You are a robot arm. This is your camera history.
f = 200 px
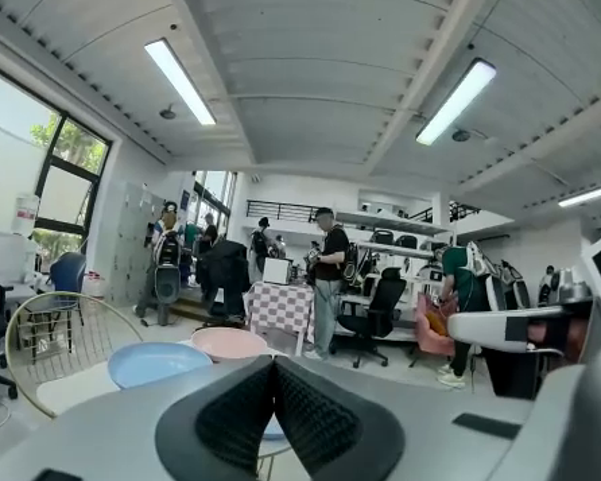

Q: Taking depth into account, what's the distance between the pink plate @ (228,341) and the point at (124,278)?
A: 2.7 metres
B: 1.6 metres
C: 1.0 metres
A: A
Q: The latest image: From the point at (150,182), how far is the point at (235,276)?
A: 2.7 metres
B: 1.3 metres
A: A
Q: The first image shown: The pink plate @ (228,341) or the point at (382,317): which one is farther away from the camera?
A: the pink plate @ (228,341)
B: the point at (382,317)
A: B
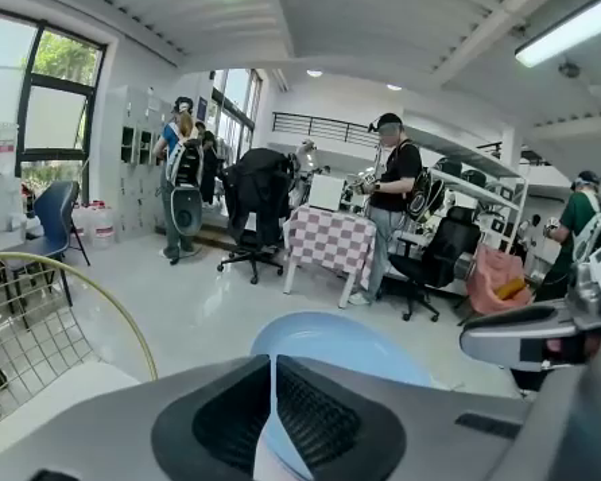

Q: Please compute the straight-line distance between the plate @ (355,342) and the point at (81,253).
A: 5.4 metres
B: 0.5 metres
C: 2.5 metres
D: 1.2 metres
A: C
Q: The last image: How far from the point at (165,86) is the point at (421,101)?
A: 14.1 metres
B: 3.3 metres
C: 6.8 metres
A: C
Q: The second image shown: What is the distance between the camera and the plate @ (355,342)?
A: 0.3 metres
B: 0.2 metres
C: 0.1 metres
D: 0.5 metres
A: A
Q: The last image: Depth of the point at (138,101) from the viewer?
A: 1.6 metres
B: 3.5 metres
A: A
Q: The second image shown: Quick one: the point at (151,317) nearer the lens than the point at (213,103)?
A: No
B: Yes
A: B
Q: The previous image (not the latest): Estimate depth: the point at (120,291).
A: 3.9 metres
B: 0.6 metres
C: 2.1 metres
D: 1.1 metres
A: C
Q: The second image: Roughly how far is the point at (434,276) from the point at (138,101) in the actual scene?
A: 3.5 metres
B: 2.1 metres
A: A
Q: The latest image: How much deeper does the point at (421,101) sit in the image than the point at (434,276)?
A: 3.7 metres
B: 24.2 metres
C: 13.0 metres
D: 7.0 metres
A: A
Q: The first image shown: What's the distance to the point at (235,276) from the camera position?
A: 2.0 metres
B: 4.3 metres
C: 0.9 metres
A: A
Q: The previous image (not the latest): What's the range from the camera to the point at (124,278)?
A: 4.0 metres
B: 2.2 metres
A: B
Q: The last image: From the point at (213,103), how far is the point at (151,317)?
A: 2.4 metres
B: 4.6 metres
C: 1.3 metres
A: B
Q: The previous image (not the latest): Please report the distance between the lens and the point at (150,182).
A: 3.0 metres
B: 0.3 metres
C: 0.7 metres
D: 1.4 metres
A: A
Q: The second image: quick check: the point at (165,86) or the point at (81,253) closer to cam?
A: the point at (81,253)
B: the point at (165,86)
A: A
